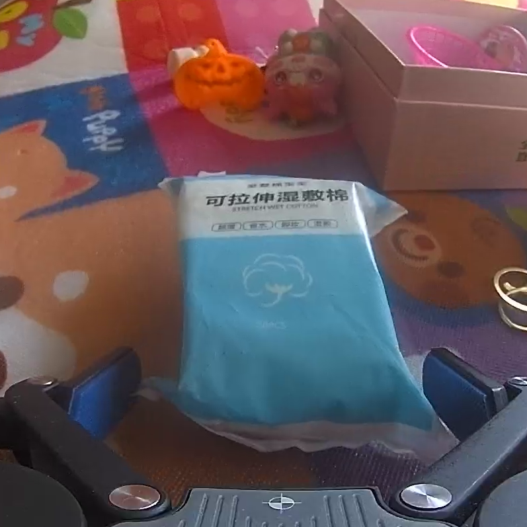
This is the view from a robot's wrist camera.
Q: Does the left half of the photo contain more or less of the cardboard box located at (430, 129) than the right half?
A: less
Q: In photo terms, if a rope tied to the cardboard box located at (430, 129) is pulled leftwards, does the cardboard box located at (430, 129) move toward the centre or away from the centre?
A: toward the centre
